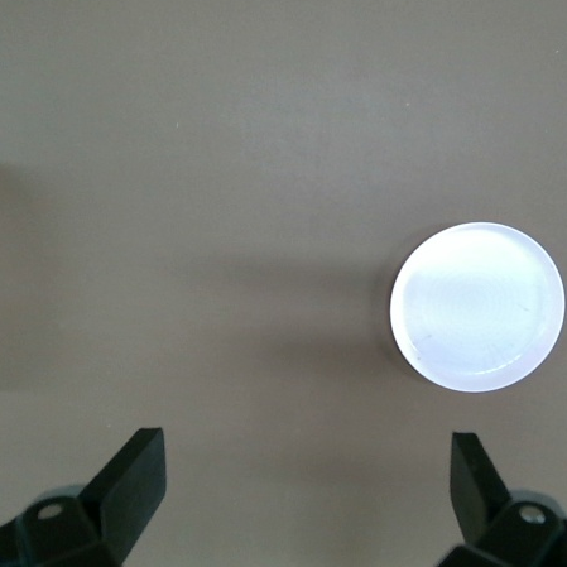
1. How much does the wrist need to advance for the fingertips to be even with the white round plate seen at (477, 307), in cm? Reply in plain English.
36 centimetres in the pointing direction.
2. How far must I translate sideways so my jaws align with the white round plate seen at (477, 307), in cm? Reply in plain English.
Should be 16 centimetres right.
